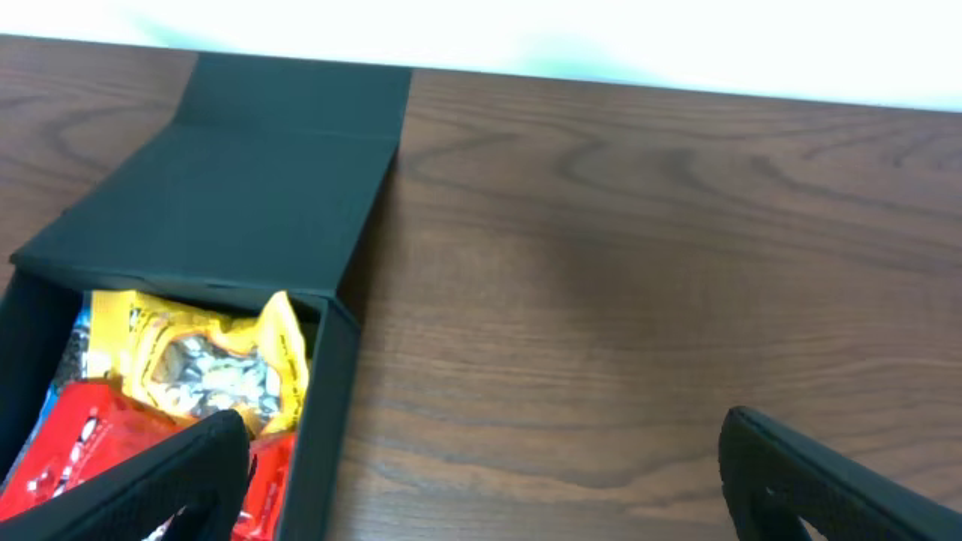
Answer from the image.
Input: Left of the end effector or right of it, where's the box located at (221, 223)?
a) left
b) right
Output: a)
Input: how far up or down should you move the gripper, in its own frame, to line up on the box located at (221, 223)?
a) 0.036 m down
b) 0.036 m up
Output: a)
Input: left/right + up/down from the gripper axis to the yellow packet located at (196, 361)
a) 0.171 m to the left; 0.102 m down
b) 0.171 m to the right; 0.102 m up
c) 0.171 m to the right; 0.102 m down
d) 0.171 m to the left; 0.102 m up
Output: a)
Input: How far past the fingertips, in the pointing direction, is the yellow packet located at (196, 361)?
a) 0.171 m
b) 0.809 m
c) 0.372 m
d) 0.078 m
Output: a)
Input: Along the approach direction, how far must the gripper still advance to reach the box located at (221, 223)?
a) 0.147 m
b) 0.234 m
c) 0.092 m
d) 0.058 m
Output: b)
